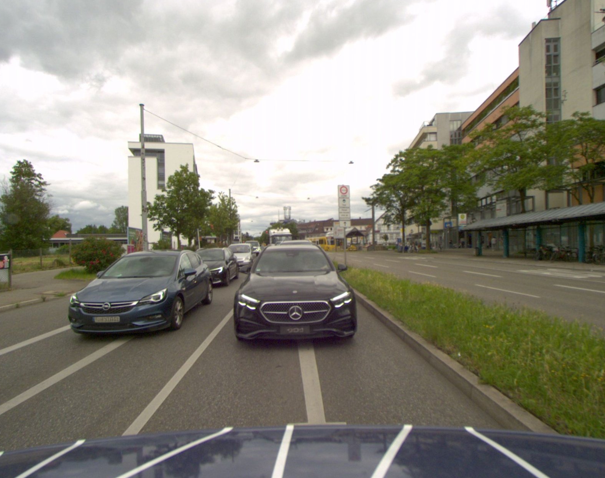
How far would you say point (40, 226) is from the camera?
49.1 meters

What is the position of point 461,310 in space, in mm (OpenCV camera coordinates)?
(2805, 1266, 6207)

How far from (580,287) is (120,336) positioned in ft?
51.9

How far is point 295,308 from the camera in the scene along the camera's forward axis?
475cm

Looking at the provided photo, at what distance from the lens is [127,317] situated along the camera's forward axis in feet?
17.5

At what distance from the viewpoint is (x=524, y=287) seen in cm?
1367

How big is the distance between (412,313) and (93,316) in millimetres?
5588

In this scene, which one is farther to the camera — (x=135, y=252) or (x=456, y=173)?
(x=456, y=173)

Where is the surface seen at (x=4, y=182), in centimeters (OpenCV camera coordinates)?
(-4162, -779, 4762)

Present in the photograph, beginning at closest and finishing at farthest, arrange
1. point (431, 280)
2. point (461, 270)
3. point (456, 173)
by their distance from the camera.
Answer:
point (431, 280), point (461, 270), point (456, 173)

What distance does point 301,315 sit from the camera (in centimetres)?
483

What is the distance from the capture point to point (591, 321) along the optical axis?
756cm

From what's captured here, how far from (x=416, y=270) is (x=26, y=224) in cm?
5273

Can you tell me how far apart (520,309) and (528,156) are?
87.4 feet

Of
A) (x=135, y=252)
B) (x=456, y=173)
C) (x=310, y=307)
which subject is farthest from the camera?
(x=456, y=173)

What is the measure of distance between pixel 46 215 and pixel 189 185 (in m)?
38.4

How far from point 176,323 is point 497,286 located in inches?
489

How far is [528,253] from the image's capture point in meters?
32.8

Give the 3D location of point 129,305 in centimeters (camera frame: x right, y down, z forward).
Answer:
(-278, 106, 548)

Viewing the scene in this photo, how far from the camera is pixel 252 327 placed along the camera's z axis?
4.76 m

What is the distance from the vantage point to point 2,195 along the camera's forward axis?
5179 cm

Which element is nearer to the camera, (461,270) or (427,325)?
(427,325)

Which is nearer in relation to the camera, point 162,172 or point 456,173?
point 456,173
